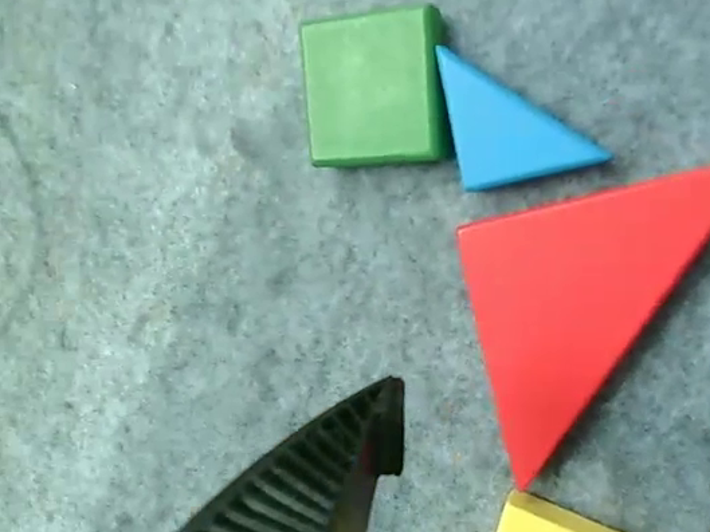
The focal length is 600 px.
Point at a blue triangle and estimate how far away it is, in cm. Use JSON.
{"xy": [501, 126], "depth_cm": 13.8}
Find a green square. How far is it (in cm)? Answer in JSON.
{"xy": [371, 87], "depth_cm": 15.0}
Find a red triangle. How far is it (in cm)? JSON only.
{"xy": [581, 288], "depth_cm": 13.6}
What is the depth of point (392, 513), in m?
0.18
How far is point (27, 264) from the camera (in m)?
0.22
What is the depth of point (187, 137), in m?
0.18
